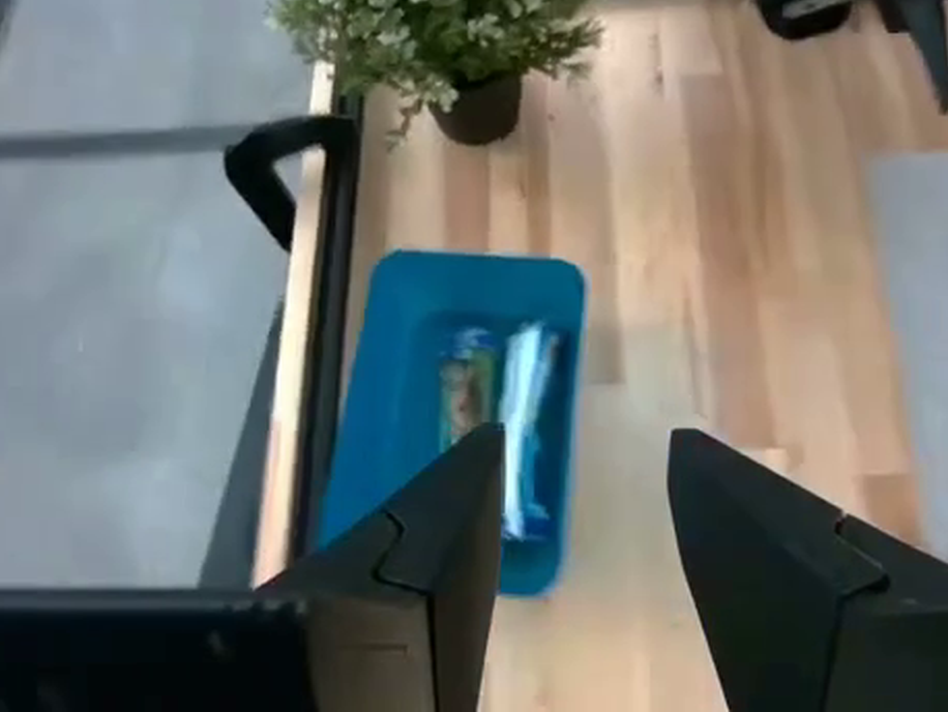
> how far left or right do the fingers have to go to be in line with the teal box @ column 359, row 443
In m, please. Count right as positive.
-0.115
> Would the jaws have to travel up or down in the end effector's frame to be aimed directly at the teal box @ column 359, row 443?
down
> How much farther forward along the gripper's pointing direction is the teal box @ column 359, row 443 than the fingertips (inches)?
9.7
